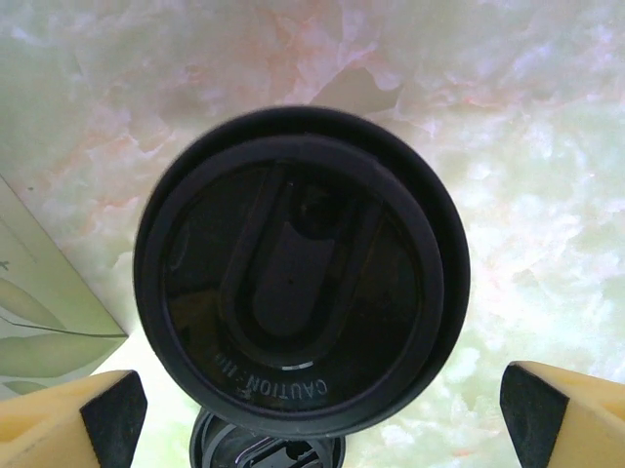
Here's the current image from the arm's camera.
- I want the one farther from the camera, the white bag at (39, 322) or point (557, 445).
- The white bag at (39, 322)
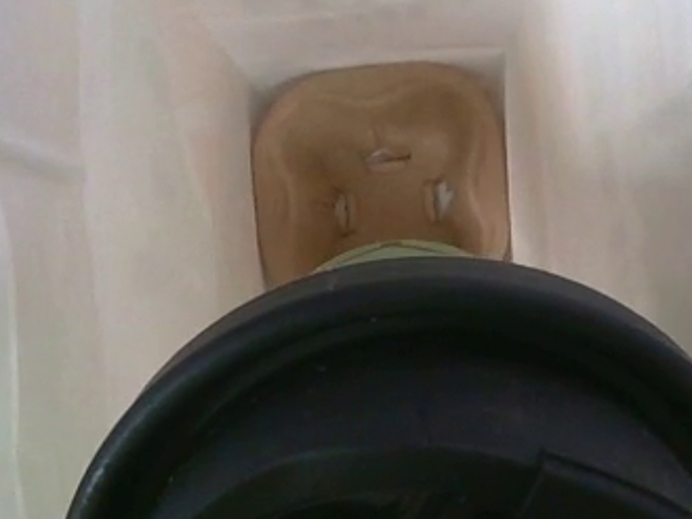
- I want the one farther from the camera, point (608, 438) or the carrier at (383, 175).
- The carrier at (383, 175)
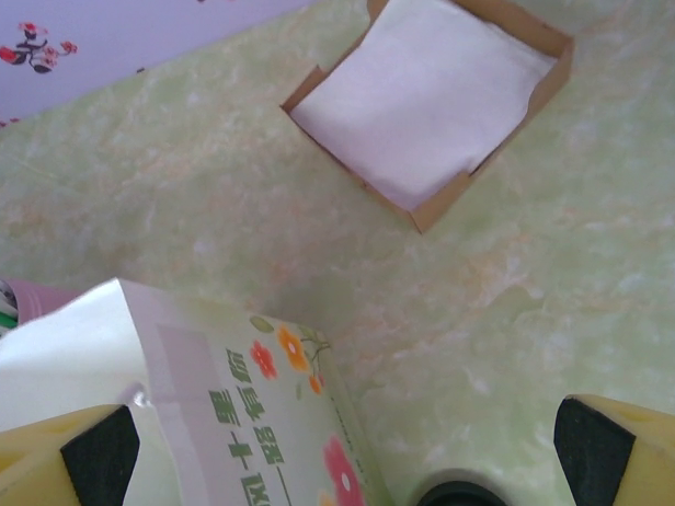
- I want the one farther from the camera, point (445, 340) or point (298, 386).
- Point (445, 340)
